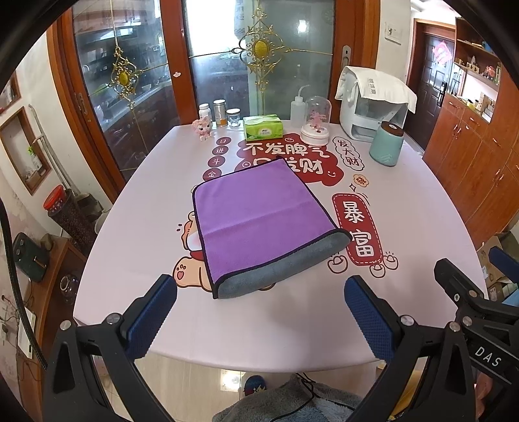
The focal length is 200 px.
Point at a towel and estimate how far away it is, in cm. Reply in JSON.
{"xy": [256, 224], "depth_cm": 43.5}
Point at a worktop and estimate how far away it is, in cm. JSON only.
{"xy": [292, 325], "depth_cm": 30.4}
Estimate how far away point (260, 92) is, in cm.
75.0
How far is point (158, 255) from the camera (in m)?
0.395
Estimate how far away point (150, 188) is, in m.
0.538
